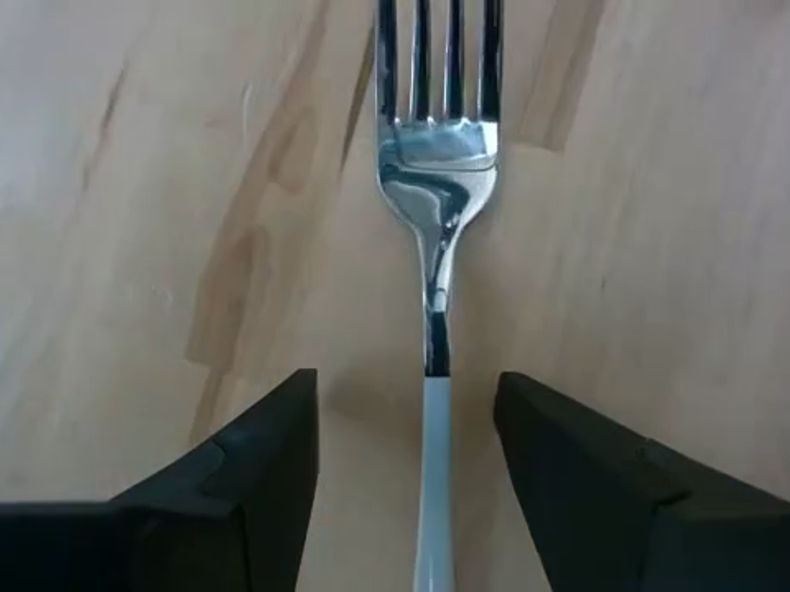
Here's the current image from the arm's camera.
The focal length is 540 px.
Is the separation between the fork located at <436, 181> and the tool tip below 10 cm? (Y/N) Y
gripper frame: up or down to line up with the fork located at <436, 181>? up
